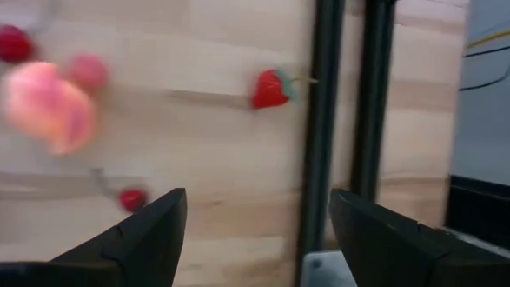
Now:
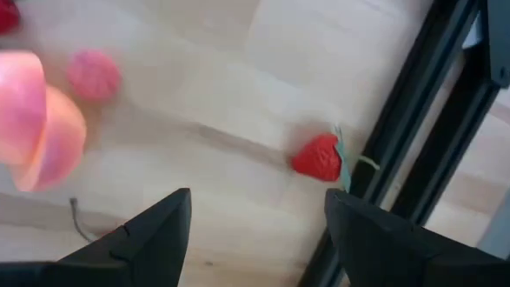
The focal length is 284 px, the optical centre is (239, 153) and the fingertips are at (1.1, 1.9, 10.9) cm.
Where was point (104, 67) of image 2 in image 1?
[96, 61]
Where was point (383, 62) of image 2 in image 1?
[298, 7]
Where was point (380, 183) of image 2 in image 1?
[327, 99]
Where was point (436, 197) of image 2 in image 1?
[383, 102]
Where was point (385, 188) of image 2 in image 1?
[332, 101]
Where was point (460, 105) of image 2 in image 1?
[371, 24]
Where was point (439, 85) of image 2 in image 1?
[341, 13]
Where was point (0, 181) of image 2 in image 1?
[41, 162]
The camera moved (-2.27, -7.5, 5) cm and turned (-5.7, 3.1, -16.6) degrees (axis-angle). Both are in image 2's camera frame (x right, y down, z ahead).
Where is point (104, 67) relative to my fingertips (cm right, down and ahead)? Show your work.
Match in image 1: (96, 61)
Lens distortion: small
Without the rotation = (96, 61) rotated by (5.7, -3.1, 16.6) degrees = (108, -17)
Disparity in y = -17 - 67 = -84 px
Pixels from centre = -17 - 153 = -170 px
Depth = (focal length * move down - pixels from centre * move ahead) / disparity = (284 * (-7.5) - (-170) * 5) / (-84) = (-2130 - (-850)) / (-84) = -1280 / (-84) = 15.2 cm
Right of the camera = (x - centre x) * depth / focal length = (104 - 239) * 15.2 / 284 = -7.2 cm
Down from the camera = (y - centre y) * depth / focal length = (67 - 153) * 15.2 / 284 = -4.6 cm
From the fingertips = (right, down, depth) - fingertips = (-7.2, -4.6, 15.2) - (1.1, 1.9, 10.9) = (-8.3, -6.5, 4.3) cm
Would the fingertips close on that exact spot? no
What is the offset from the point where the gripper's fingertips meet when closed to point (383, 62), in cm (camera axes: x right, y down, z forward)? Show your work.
Match in image 1: (298, 7)
Lens distortion: small
Without the rotation = (298, 7) rotated by (5.7, -3.1, 16.6) degrees = (330, -6)
Disparity in y = -6 - 62 = -68 px
Pixels from centre = -6 - 153 = -159 px
Depth = (focal length * move down - pixels from centre * move ahead) / disparity = (284 * (-7.5) - (-159) * 5) / (-68) = (-2130 - (-795)) / (-68) = -1335 / (-68) = 19.6 cm
Right of the camera = (x - centre x) * depth / focal length = (383 - 239) * 19.6 / 284 = 9.9 cm
Down from the camera = (y - centre y) * depth / focal length = (62 - 153) * 19.6 / 284 = -6.3 cm
From the fingertips = (right, down, depth) - fingertips = (9.9, -6.3, 19.6) - (1.1, 1.9, 10.9) = (8.8, -8.2, 8.7) cm
Would the fingertips close on that exact spot? no
